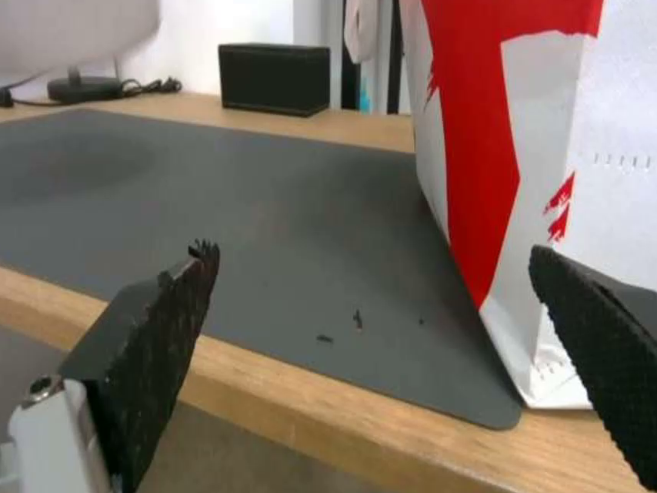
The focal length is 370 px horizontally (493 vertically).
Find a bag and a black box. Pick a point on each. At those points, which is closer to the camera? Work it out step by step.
Bag: pixel (563, 92), depth ≈ 15.4 cm
Black box: pixel (265, 78), depth ≈ 73.6 cm
Compare the depths: 15.4 < 73.6
Closer to the camera: bag
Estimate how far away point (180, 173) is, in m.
0.485
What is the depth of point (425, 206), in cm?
41.0
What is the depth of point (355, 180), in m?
0.480
